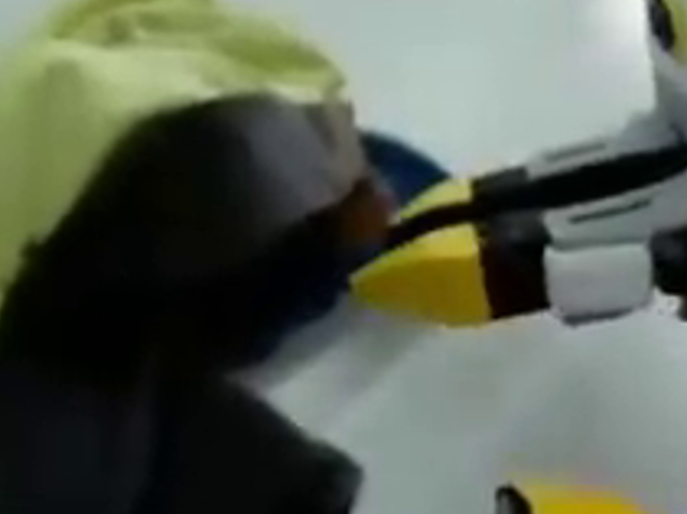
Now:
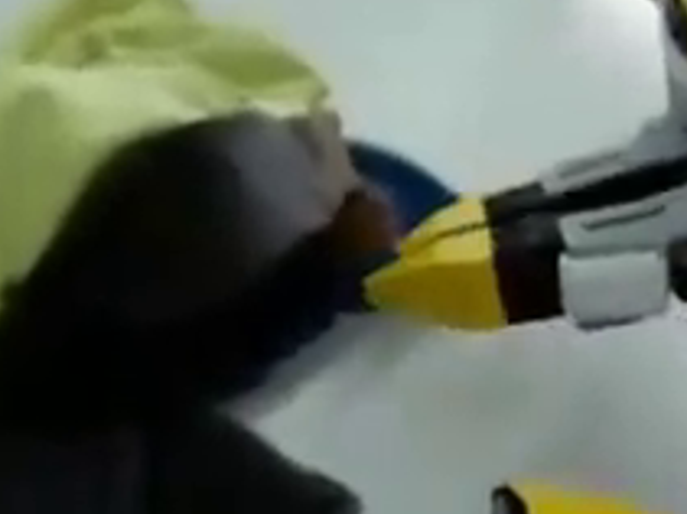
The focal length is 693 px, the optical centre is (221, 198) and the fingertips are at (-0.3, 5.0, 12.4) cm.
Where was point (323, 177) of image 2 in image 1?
[335, 161]
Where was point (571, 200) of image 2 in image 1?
[556, 189]
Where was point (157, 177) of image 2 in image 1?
[174, 153]
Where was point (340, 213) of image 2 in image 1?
[348, 198]
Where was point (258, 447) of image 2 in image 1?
[268, 415]
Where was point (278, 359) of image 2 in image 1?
[284, 333]
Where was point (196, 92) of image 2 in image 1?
[216, 73]
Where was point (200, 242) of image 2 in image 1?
[213, 220]
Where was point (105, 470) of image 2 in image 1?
[115, 435]
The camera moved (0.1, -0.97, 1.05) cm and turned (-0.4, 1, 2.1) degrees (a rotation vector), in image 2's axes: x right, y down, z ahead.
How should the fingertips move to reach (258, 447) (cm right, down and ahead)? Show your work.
Match in image 1: (268, 415)
Lens distortion: too large to triangulate
Depth ≈ 20.2 cm
Right of the camera ≈ 1.1 cm
Down from the camera ≈ 7.6 cm
From the fingertips = (right, down, depth) − fingertips = (1.1, 7.6, 20.2) − (-0.3, 5.0, 12.4) = (1.4, 2.6, 7.8) cm
Would the fingertips close on that exact spot? no
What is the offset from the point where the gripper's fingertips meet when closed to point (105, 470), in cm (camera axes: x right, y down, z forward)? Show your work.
Match in image 1: (115, 435)
Lens distortion: too large to triangulate
Depth ≈ 17.0 cm
Right of the camera ≈ -3.0 cm
Down from the camera ≈ 7.1 cm
From the fingertips = (right, down, depth) − fingertips = (-3.0, 7.1, 17.0) − (-0.3, 5.0, 12.4) = (-2.7, 2.1, 4.6) cm
Would the fingertips close on that exact spot? no
